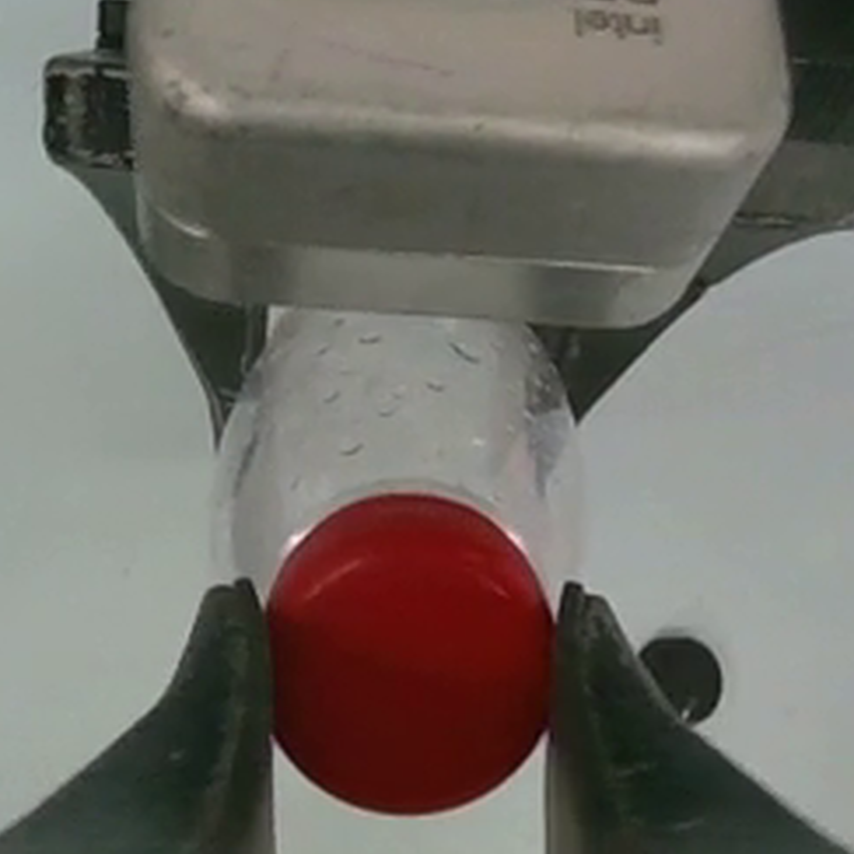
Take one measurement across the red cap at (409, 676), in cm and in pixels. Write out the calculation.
Physical size ~ 3.4 cm
Opposite edges: (409, 495), (409, 813)
Size in the image = 813 - 495 = 318 px
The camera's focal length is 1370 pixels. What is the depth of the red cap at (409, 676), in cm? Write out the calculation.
Distance from the camera = focal length * physical size / size in the image = 1370 * 3.4 / 318 = 14.6 cm
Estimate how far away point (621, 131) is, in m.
0.09
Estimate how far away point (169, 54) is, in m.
0.09
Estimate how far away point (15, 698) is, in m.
0.37
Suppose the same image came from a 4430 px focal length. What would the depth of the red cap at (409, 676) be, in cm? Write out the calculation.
Distance from the camera = focal length * physical size / size in the image = 4430 * 3.4 / 318 = 47.4 cm
